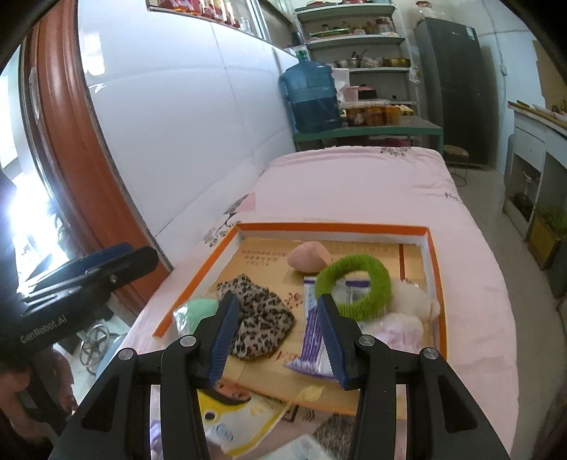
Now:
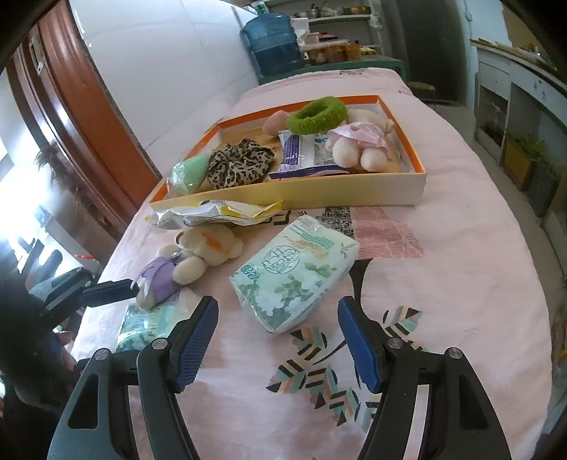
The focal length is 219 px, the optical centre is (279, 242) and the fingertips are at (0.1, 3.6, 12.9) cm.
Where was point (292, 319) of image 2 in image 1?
out of view
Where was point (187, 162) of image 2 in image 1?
[192, 301]
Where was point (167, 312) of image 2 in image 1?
out of view
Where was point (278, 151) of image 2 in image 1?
[300, 306]
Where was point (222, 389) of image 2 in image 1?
out of view
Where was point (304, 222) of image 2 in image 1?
[305, 444]
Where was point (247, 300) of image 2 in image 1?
out of view
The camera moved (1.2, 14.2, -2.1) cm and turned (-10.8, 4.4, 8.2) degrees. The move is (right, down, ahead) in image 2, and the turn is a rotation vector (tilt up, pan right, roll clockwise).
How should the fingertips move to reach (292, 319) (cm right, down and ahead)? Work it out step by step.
Same point in image 1: out of view, so can't triangulate
Depth ≈ 11.8 cm
Right of the camera ≈ 0.7 cm
Down from the camera ≈ 4.4 cm
From the fingertips = (right, down, depth) - fingertips = (0.7, 4.4, 11.8) - (0.1, 3.6, 12.9) = (0.6, 0.8, -1.1) cm
If I closed now, would that point be between the fingertips? yes
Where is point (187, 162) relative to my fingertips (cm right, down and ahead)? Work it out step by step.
Same point in image 1: (192, 301)
Lens distortion: too large to triangulate
Depth ≈ 24.2 cm
Right of the camera ≈ -11.5 cm
Down from the camera ≈ -10.0 cm
From the fingertips = (right, down, depth) - fingertips = (-11.5, -10.0, 24.2) - (0.1, 3.6, 12.9) = (-11.6, -13.6, 11.3) cm
If I closed now, would that point be between the fingertips? no
